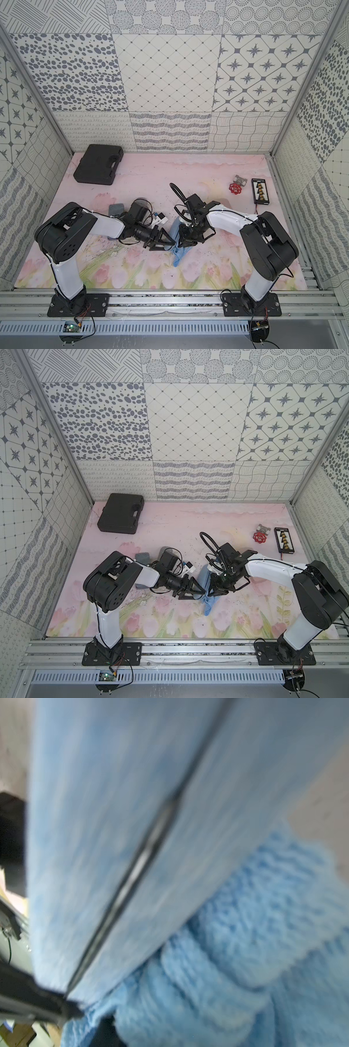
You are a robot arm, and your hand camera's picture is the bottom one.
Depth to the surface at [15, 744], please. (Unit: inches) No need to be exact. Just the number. 4
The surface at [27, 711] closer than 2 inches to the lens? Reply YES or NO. NO
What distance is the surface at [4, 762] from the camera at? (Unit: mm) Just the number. 113
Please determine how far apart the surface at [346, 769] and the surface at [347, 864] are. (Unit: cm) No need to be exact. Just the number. 3
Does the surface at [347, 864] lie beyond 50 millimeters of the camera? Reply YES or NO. YES
